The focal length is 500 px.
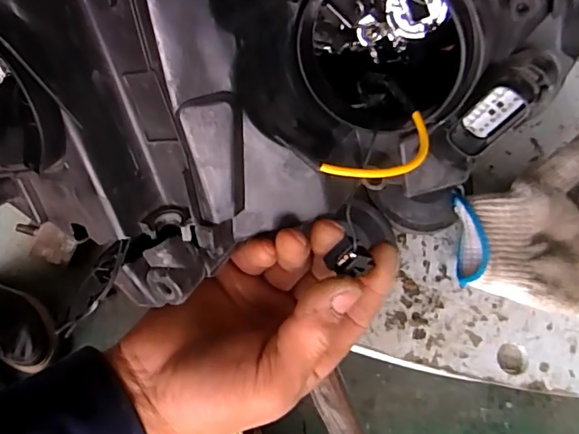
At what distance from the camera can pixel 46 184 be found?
0.243 metres

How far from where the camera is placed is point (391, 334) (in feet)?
1.243

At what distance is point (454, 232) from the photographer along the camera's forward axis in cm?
39.8

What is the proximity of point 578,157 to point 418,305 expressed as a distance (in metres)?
0.156

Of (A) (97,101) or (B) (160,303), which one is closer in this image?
(A) (97,101)

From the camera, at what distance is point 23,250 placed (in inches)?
35.16

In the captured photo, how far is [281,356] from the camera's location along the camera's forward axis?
9.12 inches

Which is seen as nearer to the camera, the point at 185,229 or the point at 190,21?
the point at 190,21

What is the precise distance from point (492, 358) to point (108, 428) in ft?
0.902

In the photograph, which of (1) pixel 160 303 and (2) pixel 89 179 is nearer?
(2) pixel 89 179

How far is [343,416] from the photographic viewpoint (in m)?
0.345

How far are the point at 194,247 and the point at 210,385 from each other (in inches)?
2.50

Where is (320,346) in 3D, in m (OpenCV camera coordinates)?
(0.013, 0.059, 0.235)

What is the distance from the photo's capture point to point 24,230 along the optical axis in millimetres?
891

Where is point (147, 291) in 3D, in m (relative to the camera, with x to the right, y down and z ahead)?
(-0.072, 0.037, 0.245)

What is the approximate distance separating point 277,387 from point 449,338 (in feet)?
0.641

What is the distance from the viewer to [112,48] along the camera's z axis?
7.94 inches

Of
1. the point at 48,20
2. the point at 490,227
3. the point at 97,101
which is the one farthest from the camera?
the point at 490,227

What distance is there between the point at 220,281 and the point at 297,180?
0.075 m

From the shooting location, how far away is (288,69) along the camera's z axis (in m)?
0.235

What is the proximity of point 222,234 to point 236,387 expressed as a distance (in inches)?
2.74

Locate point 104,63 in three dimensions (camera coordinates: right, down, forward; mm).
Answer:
(-81, -67, 205)

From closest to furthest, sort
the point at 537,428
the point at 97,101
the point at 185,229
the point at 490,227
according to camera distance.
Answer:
1. the point at 97,101
2. the point at 185,229
3. the point at 490,227
4. the point at 537,428
